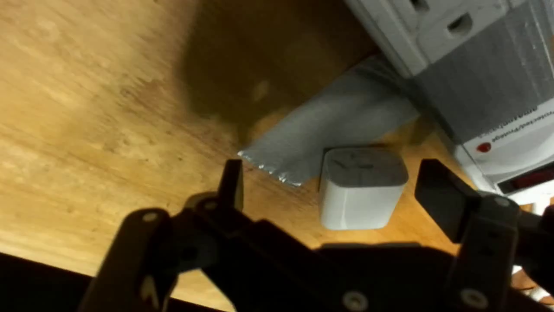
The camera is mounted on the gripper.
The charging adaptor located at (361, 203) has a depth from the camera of 17 centimetres.
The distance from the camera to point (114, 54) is 14 centimetres.
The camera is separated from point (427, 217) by 24 centimetres.
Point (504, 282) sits 7 centimetres from the camera.
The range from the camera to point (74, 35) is 13 centimetres.
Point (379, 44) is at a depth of 11 centimetres.
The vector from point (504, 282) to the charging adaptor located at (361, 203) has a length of 10 centimetres.
